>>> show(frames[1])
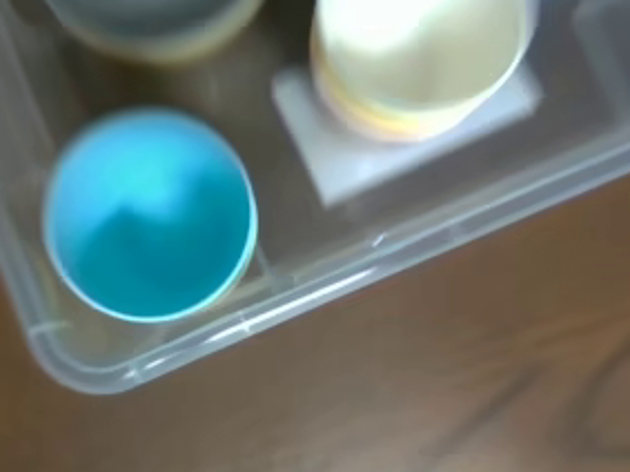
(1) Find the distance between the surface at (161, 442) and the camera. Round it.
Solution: 15 in.
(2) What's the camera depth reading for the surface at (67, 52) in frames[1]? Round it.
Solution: 15 in.
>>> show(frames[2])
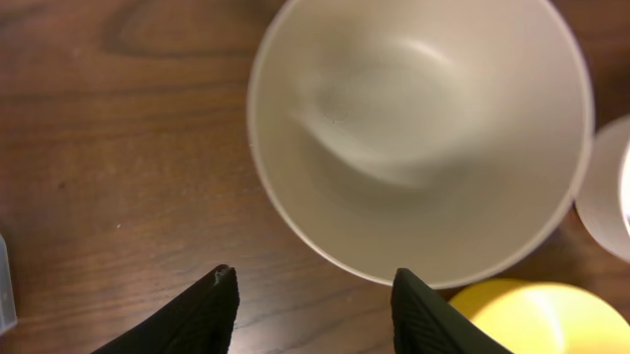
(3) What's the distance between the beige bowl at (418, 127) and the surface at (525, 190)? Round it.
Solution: 3 in.
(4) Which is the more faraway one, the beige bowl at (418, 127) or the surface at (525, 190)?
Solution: The beige bowl at (418, 127).
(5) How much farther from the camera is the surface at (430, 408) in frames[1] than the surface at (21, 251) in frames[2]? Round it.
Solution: 7 in.
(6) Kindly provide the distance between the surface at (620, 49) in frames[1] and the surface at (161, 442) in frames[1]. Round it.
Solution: 13 in.
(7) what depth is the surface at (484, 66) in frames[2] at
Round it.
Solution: 8 in.
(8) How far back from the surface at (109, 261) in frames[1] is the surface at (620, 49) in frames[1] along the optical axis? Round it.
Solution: 5 in.
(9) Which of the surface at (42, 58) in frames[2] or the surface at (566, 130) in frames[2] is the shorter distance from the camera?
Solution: The surface at (566, 130) in frames[2].
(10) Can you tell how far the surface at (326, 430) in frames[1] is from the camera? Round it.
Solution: 15 in.
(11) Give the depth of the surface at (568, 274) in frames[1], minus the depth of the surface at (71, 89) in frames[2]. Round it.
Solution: 8 in.
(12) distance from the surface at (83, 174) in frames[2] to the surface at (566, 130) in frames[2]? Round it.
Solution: 11 in.
